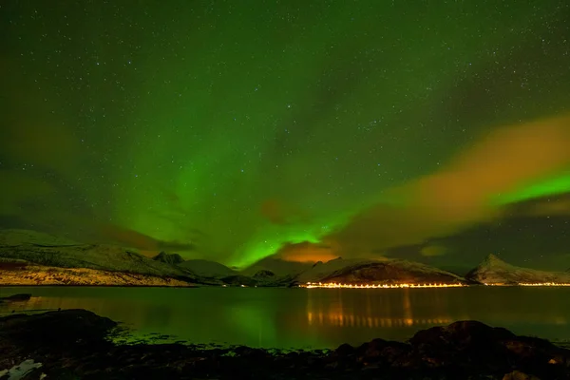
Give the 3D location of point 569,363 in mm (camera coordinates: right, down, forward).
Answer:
(19517, 11893, 24703)

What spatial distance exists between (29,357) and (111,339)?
12.1 metres

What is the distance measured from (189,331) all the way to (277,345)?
16.1m

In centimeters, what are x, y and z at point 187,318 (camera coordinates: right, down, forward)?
(-1837, 2428, 6794)

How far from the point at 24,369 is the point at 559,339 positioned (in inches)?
2163

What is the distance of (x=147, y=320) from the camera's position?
61.0 metres

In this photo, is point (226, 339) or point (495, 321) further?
point (495, 321)

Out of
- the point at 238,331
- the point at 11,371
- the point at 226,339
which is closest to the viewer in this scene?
the point at 11,371

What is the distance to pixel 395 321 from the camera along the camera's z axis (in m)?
69.9

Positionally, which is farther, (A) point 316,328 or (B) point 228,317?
(B) point 228,317

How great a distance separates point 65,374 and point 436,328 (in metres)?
30.1

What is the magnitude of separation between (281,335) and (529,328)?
132 feet

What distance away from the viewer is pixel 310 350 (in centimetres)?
3781

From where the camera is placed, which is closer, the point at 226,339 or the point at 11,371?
the point at 11,371

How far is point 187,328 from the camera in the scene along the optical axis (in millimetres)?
54156

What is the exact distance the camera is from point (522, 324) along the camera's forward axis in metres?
63.0

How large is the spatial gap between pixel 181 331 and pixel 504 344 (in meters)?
39.4

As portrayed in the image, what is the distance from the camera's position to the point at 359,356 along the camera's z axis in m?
27.6

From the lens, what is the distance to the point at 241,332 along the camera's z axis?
5138cm

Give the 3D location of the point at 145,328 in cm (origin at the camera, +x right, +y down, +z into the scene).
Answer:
(-1978, 1965, 5119)

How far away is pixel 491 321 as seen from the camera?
6744 cm

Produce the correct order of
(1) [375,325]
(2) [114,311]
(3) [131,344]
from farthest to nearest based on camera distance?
(2) [114,311] > (1) [375,325] > (3) [131,344]

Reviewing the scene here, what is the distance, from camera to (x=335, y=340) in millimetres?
45469
